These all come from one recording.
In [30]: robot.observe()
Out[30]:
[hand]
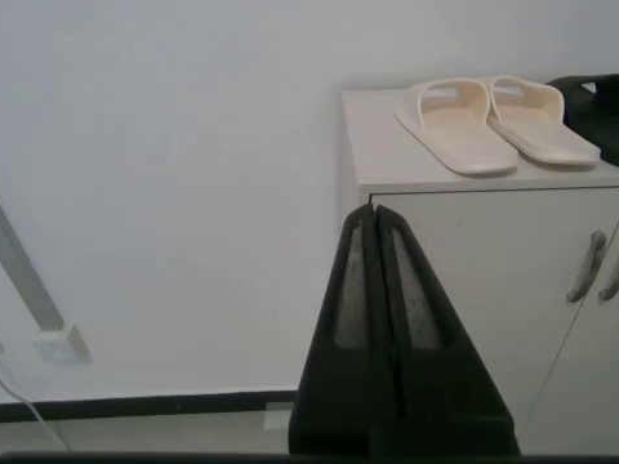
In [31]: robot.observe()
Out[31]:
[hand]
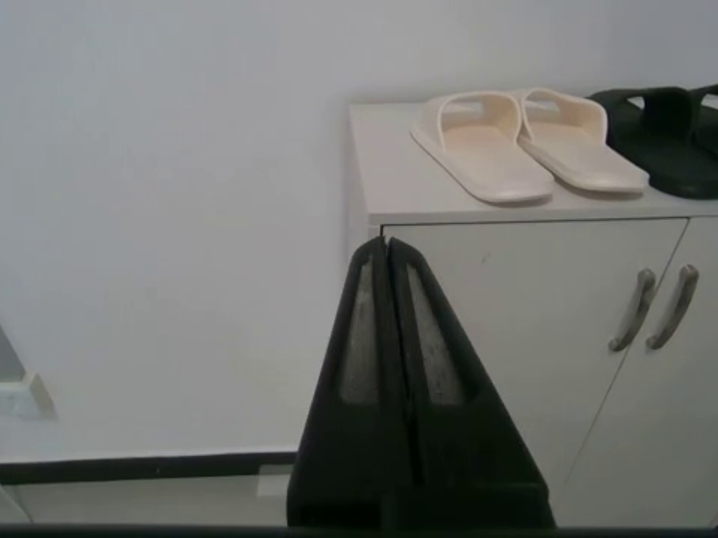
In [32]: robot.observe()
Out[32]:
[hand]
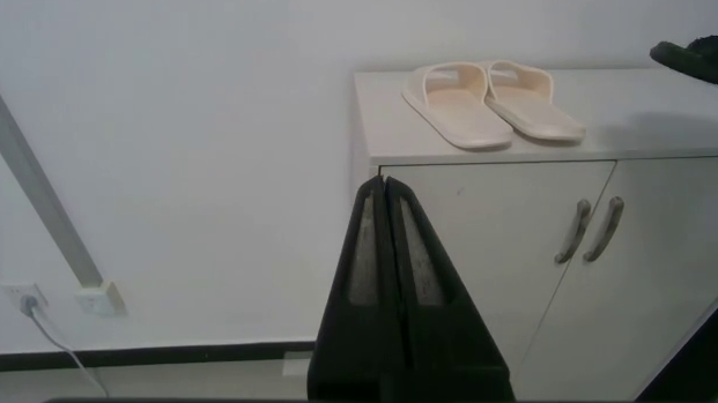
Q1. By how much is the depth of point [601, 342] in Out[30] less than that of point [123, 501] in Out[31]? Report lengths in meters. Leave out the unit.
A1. 0.405

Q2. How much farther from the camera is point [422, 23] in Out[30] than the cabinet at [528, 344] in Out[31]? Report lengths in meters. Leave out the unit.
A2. 0.095

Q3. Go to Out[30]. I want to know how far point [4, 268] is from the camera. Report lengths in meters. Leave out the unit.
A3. 0.686

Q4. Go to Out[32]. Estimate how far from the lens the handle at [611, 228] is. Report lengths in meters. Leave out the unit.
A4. 0.401

